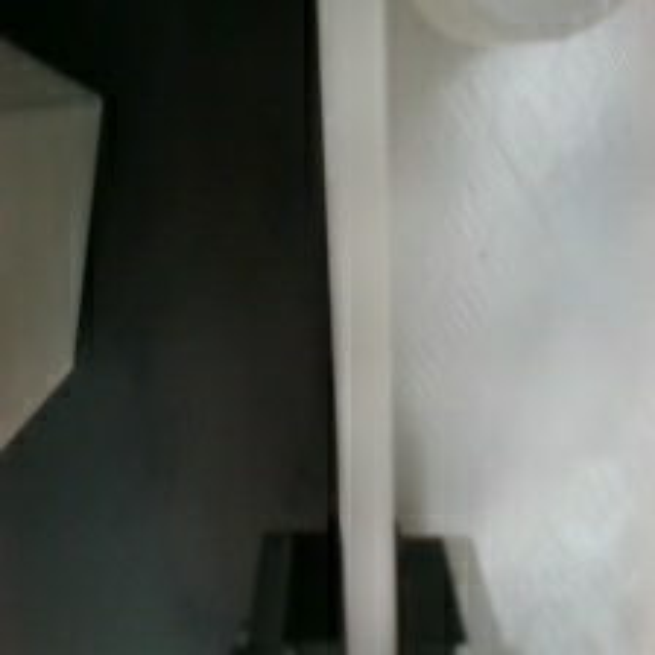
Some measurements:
- Give the depth of the pale block at (36, 264) relative to the camera. Answer in inches. Answer in JSON.
- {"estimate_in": 2.7}
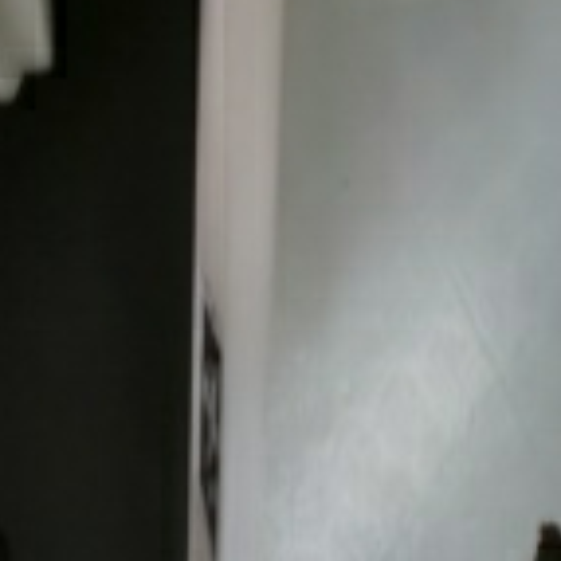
- Give the depth of the spot at (429, 508) relative to the camera. Answer in inches. Answer in JSON.
- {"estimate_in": 5.2}
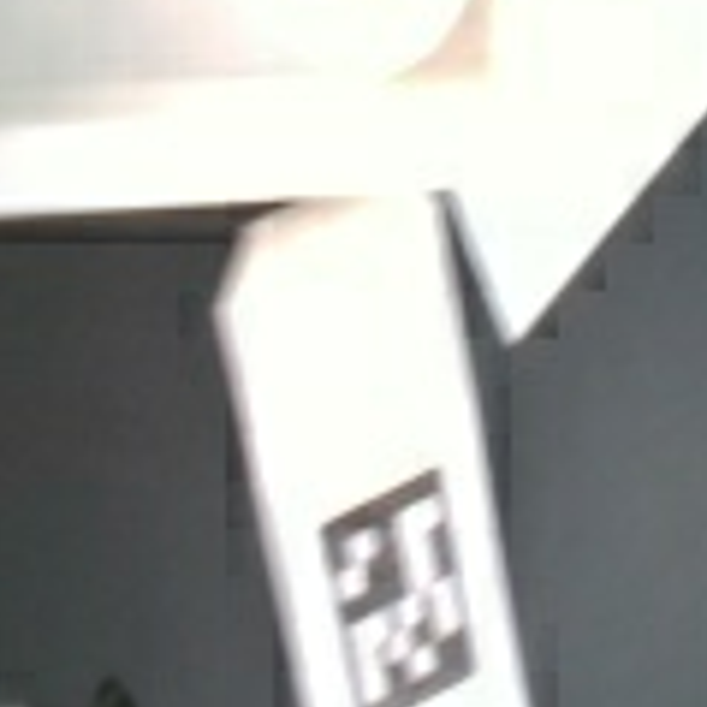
- Give the depth of the spot at (347, 371) relative to the camera. Answer in inches. Answer in JSON.
- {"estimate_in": 5.2}
